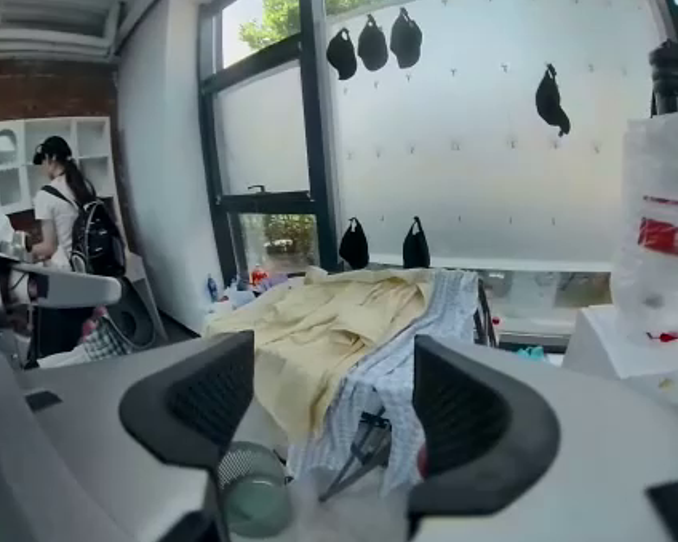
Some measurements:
Input: From point (309, 55), how far is point (381, 280)?
(A) 92.0 in
(B) 42.0 in
Output: (B) 42.0 in
Input: Which is farther out, point (114, 199) or point (381, 280)?
(A) point (381, 280)
(B) point (114, 199)
Output: (B) point (114, 199)
Input: what's the real distance point (282, 125) to point (335, 125)
(A) 12.5 in
(B) 6.9 in
(C) 3.9 in
Output: (A) 12.5 in
Input: Let me know the depth of point (309, 55).
(A) 144.4 in
(B) 33.2 in
(C) 15.9 in
(D) 69.2 in
Output: (B) 33.2 in
Input: Find the distance between point (282, 125) and the camera.
(A) 89.5 in
(B) 364.1 in
(C) 44.4 in
(D) 180.6 in
Output: (C) 44.4 in
